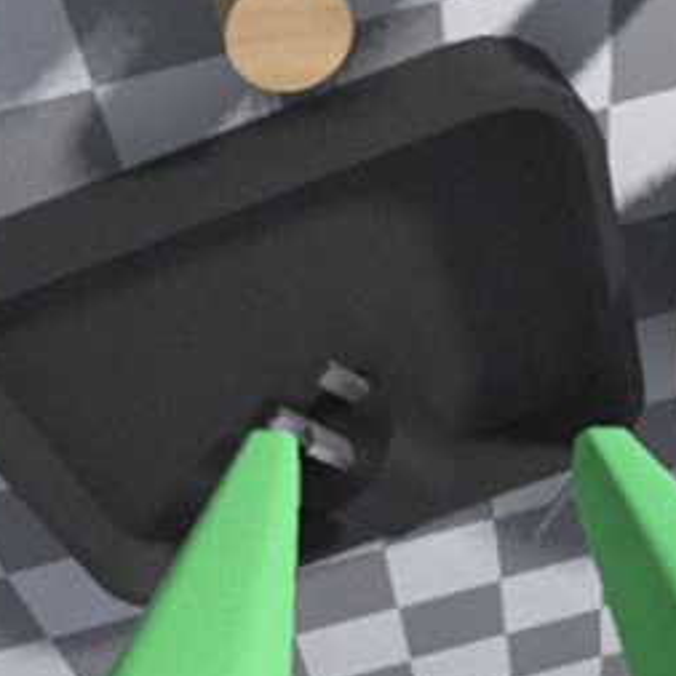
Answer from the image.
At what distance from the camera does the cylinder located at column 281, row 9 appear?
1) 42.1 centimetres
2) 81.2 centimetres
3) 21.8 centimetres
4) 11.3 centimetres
3
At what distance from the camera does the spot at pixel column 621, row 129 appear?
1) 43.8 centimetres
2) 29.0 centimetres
2
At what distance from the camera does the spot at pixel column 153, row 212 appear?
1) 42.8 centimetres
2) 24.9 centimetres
2
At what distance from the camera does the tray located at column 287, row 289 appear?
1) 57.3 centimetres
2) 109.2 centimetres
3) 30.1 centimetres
3
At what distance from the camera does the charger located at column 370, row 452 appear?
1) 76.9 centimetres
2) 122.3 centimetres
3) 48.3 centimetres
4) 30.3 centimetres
4
